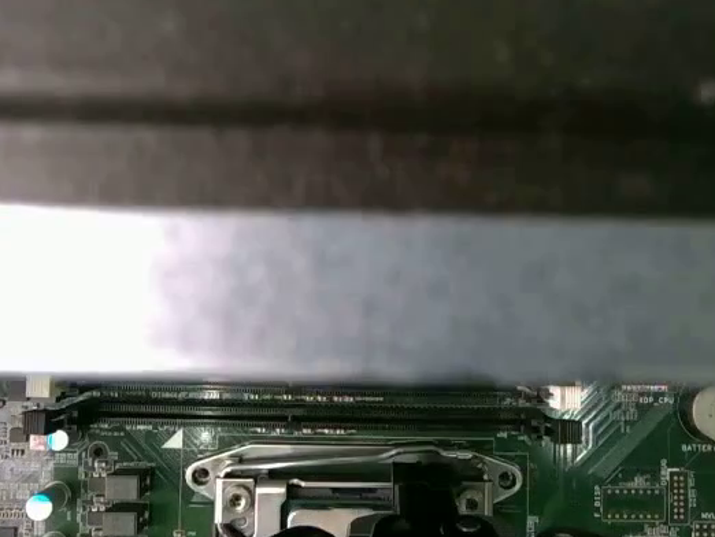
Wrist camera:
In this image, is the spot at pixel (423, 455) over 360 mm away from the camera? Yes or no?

no

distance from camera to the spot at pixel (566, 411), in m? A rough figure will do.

0.16 m.

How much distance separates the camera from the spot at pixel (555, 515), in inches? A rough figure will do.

The depth is 7 in.

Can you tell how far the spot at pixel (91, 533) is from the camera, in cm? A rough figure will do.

Somewhere near 17 cm.

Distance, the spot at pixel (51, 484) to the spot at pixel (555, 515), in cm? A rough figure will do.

About 16 cm apart.

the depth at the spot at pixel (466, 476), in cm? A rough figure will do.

About 16 cm.

